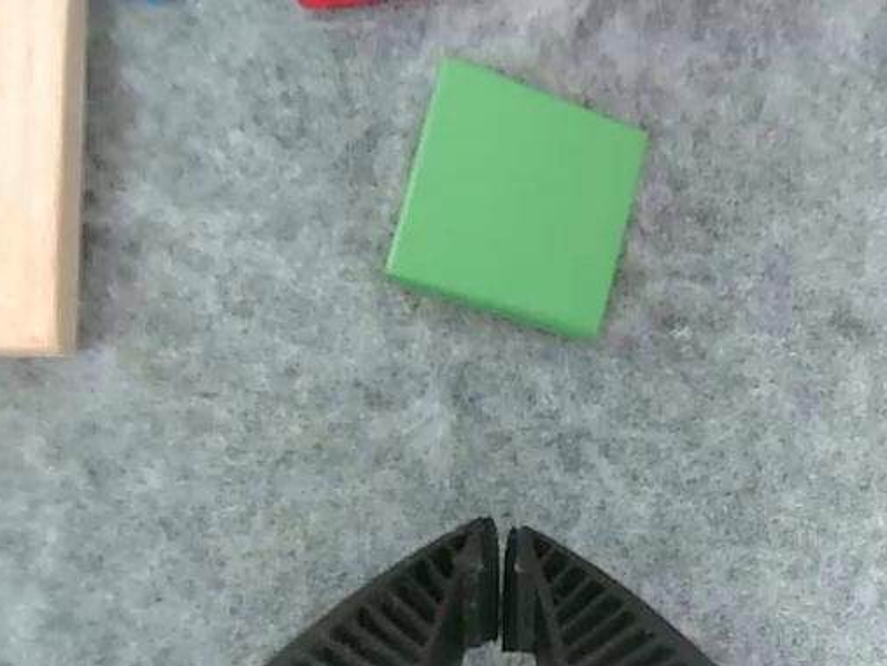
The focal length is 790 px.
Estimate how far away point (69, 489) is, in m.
0.12
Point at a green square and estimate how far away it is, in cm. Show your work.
Location: (516, 197)
Endpoints: (410, 168), (626, 228)
Span in the image = sqrt((626 - 410)^2 + (228 - 168)^2) = 224 px
Physical span: about 3.5 cm
Depth = focal length * physical span / span in the image = 790 * 3.5 / 224 = 12.3 cm
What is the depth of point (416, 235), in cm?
12.0
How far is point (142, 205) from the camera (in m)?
0.12
